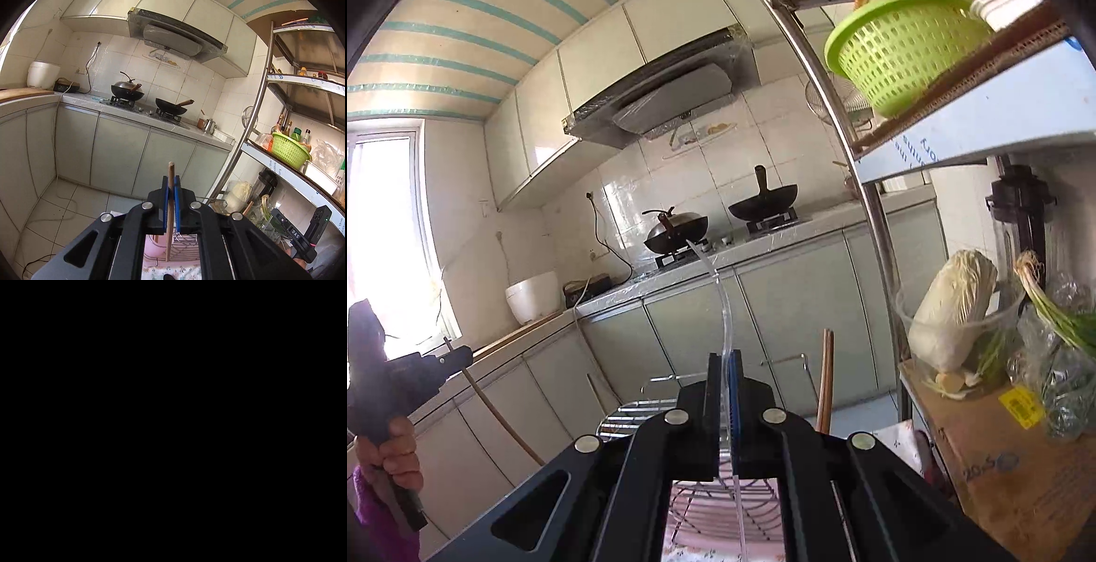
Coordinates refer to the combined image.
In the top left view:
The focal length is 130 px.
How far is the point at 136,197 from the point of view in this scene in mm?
1167

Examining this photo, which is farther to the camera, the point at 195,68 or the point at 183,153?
the point at 195,68

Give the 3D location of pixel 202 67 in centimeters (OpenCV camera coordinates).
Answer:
(37.5, -96.8, 138.5)

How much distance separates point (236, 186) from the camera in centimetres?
65.1

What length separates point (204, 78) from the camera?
4.755ft

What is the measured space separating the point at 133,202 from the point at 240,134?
1193mm

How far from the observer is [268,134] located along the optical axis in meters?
0.526

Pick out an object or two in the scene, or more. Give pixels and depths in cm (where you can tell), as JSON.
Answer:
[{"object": "wire rack", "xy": [185, 243]}, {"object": "pink bowl", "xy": [151, 247], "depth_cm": 25.9}, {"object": "green basket", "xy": [289, 151]}, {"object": "brown wooden chopstick", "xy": [171, 169]}]

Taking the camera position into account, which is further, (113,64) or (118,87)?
(113,64)

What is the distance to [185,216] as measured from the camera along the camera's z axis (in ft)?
0.247

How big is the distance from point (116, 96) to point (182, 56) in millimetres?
886

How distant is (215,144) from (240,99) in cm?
58.1

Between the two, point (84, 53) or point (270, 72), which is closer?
point (270, 72)

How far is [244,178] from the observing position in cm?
95.2

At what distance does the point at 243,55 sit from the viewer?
1.015 m

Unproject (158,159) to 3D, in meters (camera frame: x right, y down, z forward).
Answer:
(-0.108, 0.100, 1.058)

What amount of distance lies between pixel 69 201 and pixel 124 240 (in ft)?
3.852

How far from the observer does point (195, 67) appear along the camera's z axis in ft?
4.508
